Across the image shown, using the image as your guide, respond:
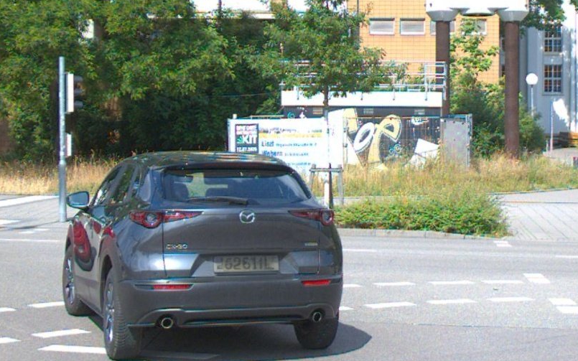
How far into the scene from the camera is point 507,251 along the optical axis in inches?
743

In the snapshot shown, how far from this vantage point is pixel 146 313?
830cm

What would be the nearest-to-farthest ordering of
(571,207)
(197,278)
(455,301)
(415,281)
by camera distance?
(197,278), (455,301), (415,281), (571,207)

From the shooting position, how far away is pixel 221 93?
41.7m

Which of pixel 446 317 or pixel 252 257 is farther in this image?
pixel 446 317

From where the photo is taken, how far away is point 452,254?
18504mm

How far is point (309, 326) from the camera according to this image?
8854mm

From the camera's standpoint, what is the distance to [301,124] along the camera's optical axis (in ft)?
109

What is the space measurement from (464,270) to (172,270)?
8.39m

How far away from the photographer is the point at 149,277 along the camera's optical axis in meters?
8.21

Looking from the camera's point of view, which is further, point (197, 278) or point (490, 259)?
point (490, 259)

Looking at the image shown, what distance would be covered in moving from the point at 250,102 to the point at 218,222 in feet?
113

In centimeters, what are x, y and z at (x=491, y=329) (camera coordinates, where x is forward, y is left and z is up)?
(1020, -179, -126)

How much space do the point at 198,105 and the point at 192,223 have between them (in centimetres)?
3371

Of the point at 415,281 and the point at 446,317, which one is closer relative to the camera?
the point at 446,317

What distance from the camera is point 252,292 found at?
8.25m

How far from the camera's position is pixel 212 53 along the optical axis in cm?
3597

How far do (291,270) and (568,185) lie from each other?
25.6 metres

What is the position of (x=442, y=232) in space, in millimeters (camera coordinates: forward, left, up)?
(22146, -2944, -960)

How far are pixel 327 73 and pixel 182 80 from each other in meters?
13.4

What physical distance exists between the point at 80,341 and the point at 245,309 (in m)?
2.35

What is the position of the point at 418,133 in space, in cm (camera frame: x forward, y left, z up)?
(3378, -379, 131)

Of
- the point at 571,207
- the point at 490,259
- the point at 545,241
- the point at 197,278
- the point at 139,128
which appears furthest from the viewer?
the point at 139,128
